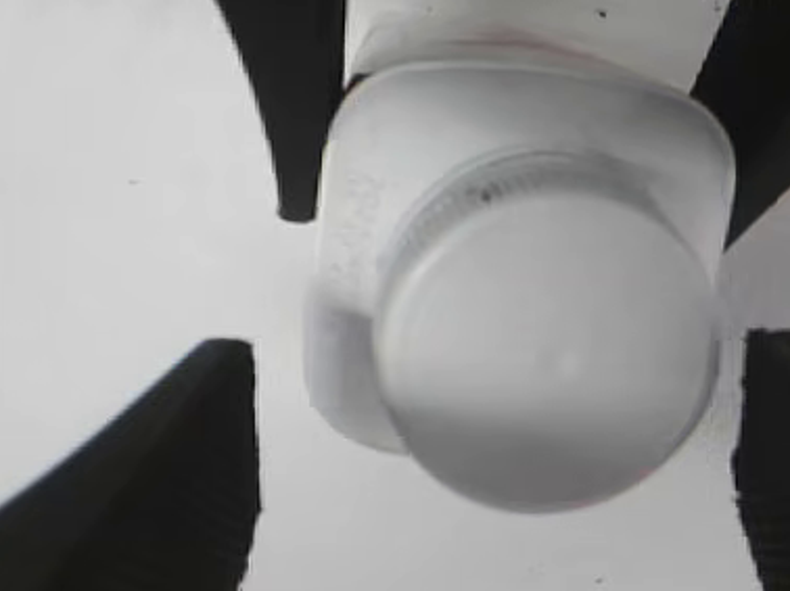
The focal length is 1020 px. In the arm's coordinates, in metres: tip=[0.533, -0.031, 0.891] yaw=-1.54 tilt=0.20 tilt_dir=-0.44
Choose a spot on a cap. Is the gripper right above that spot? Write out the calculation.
Cap: at (542, 345)
Where the gripper would land: (504, 416)
Gap right in the picture ≈ 0.004 m
Gap up in the picture ≈ 0.009 m
Picture right, in the arm's axes = (cos(yaw), sin(yaw)) = (cos(-1.54), sin(-1.54)) = (0.031, -1.000)
Picture up, in the arm's axes = (-sin(yaw), cos(yaw)) = (1.000, 0.031)
Move = gap right · picture right + gap up · picture up = 0.004 · (0.031, -1.000) + 0.009 · (1.000, 0.031) = (0.009, -0.004) m
Goal = tip + move = (0.533, -0.031) + (0.009, -0.004) = (0.542, -0.035) m
Distance to move = √(0.009² + (-0.004)²) = 0.010 m
Lined up (within 0.02 m)? 0.010 < 0.02, so yes
